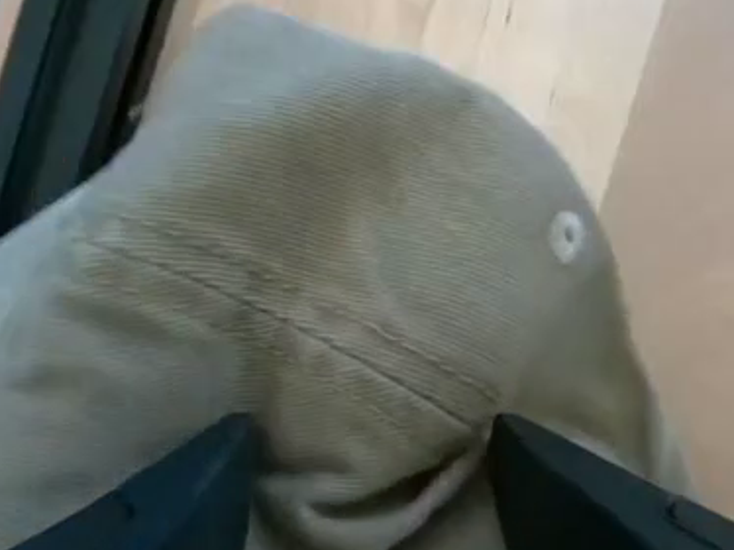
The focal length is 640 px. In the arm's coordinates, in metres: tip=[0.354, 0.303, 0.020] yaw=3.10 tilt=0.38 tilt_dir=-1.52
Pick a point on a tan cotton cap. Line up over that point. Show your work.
Tan cotton cap: pixel (334, 305)
Where the gripper would land: (378, 439)
Error right in the image ~ -0.007 m
Error up in the image ~ 0.022 m
Image right, in the arm's axes = (cos(yaw), sin(yaw)) = (cos(3.10), sin(3.10)) = (-0.999, 0.042)
Image up, in the arm's axes = (-sin(yaw), cos(yaw)) = (-0.042, -0.999)
Move = error right * image right + error up * image up = -0.007 * (-0.999, 0.042) + 0.022 * (-0.042, -0.999) = (0.006, -0.022) m
Target = tip + move = (0.354, 0.303) + (0.006, -0.022) = (0.360, 0.281) m
Length of the move = sqrt(0.006**2 + (-0.022)**2) = 0.023 m
Lined up to begin with (within 0.02 m)? 0.023 >= 0.02, so no
